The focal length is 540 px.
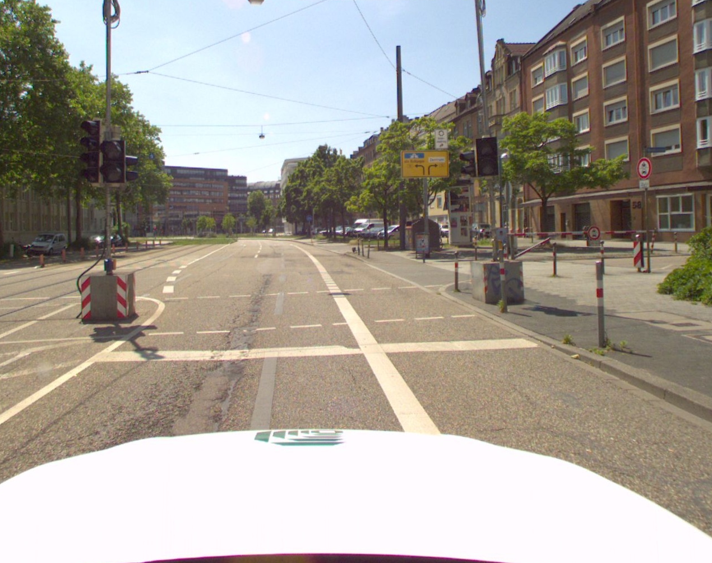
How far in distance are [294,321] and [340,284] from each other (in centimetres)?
544

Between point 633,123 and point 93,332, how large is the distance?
3849cm

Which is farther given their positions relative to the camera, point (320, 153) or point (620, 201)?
point (320, 153)

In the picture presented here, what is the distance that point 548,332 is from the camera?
804 cm

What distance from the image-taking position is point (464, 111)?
6621 centimetres

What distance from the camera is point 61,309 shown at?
10.3 metres

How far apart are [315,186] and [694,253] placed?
4784cm

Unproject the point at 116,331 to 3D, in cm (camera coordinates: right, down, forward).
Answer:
(-377, 77, 820)

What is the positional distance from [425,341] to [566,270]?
11.7m

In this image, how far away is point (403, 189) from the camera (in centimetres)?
2864

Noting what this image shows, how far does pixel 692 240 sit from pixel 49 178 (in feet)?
141

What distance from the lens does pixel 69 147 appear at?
127ft

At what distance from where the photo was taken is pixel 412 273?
707 inches

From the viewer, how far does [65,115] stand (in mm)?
32602

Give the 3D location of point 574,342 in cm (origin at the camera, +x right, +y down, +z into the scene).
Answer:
(264, 71, 725)

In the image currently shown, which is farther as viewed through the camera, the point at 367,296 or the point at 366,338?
the point at 367,296

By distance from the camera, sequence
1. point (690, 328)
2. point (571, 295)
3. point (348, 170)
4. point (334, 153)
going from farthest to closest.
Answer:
point (334, 153)
point (348, 170)
point (571, 295)
point (690, 328)

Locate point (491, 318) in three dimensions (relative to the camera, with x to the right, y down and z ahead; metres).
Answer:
(2.14, 0.56, 9.41)

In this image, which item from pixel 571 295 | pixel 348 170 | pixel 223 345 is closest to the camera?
pixel 223 345

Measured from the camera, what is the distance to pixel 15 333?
8.02 meters

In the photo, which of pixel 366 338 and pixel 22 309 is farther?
pixel 22 309

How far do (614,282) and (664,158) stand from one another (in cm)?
2701

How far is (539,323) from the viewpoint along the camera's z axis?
8.66 m
